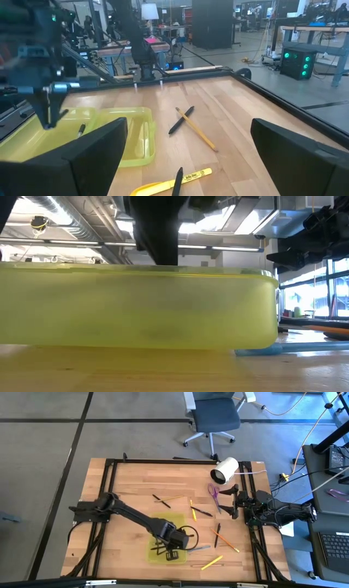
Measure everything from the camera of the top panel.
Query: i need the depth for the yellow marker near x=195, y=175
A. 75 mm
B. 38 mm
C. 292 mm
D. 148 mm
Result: C
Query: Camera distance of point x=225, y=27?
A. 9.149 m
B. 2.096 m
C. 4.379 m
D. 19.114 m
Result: C
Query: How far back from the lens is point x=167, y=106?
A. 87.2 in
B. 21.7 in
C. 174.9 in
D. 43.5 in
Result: B
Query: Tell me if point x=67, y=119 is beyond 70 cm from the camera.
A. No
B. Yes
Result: A
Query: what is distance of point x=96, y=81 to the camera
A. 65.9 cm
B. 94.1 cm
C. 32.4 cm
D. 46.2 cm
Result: C
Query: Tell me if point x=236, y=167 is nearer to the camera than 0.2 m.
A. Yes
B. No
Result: B
